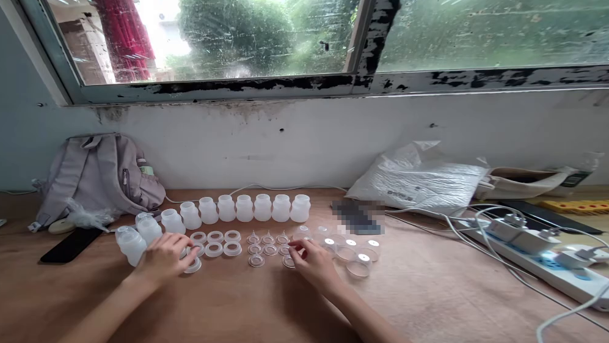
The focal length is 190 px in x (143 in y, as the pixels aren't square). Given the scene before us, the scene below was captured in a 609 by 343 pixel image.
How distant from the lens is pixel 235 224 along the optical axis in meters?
0.521

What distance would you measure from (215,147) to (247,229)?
0.377m

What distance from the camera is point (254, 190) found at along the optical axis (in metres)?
0.703

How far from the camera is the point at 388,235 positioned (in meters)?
0.593

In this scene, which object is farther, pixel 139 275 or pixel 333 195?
pixel 333 195

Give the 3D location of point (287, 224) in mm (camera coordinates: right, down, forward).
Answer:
(-48, 202, 563)

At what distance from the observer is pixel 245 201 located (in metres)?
0.515

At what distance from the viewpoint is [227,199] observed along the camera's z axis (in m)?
0.508

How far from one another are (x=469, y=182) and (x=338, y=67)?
0.573 metres

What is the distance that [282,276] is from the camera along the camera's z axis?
40.0 cm

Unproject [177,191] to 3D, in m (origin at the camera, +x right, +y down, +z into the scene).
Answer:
(-0.509, 0.109, 0.683)

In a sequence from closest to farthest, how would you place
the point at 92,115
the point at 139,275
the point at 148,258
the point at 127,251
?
the point at 139,275
the point at 148,258
the point at 127,251
the point at 92,115

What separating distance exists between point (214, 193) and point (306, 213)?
15.14 inches

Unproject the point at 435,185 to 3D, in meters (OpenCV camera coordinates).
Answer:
(0.358, 0.056, 0.729)

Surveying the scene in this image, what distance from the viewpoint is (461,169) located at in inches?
31.76

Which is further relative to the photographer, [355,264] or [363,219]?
[363,219]

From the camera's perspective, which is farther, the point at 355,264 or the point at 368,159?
the point at 368,159

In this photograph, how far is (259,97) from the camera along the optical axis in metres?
0.619

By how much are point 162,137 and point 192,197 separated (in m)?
0.323

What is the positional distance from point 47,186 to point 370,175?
104.2 cm

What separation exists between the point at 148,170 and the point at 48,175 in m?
0.309

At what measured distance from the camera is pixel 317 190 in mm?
805

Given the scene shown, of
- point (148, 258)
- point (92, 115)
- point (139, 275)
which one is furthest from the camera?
point (92, 115)
